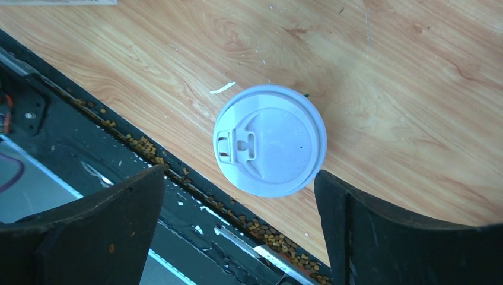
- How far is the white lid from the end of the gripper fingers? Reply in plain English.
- 0.049m away.
